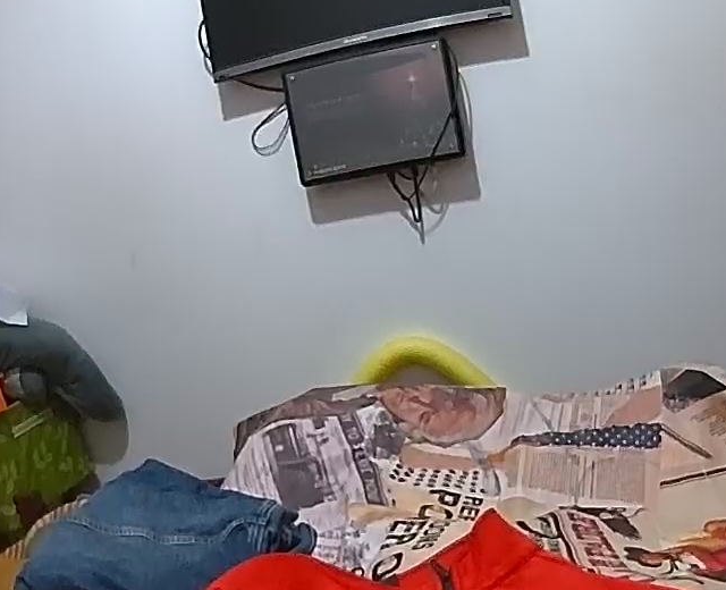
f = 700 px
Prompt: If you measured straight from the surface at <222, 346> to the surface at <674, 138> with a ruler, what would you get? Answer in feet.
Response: 4.1 ft

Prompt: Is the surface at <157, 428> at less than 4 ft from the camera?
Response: no

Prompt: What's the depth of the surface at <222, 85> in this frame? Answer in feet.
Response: 5.6 ft

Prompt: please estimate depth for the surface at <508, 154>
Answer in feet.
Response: 5.3 ft

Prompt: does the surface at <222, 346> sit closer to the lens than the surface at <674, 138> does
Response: no

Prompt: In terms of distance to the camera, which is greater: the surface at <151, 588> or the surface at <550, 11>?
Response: the surface at <550, 11>

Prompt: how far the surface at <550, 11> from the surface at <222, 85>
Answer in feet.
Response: 2.7 ft

